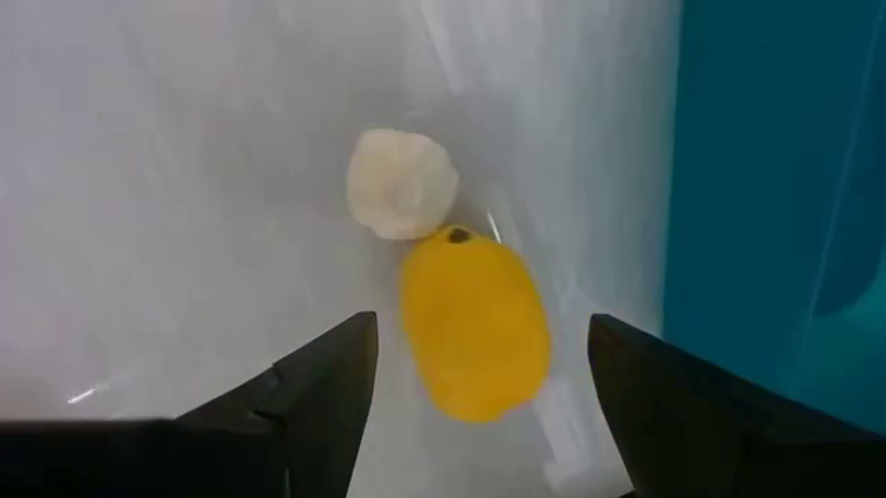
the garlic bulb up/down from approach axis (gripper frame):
up 3.0 centimeters
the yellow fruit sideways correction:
left 0.3 centimeters
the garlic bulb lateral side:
left
